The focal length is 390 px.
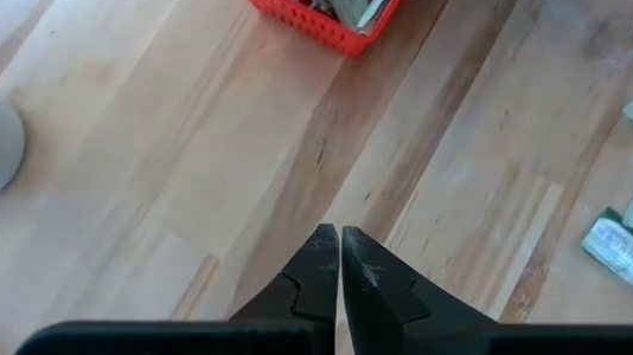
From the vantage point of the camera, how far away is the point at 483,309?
25.2 cm

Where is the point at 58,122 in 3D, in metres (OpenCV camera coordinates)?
(-0.192, -0.041, 0.279)

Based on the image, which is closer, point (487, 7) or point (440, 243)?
point (440, 243)

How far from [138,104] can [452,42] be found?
0.23 meters

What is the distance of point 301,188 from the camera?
0.27 m

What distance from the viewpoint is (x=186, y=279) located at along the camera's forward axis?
0.850 ft

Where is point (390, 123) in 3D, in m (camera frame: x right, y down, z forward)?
(0.052, -0.038, 0.273)

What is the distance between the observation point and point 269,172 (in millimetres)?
270

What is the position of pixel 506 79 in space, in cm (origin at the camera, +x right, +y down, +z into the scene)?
(13.6, -7.0, 27.6)

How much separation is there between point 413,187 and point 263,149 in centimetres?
10.7

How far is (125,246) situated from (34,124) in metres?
0.12

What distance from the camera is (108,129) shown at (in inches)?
10.92

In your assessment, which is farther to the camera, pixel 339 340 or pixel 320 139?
pixel 320 139

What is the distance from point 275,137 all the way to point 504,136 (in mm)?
160

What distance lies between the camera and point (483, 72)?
277mm

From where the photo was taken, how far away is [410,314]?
6.1 cm

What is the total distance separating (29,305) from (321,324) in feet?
0.96

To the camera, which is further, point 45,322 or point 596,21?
point 596,21

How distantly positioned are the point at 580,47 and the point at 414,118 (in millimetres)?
132

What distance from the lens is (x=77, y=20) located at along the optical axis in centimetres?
29.2

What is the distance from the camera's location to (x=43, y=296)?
25.9 centimetres
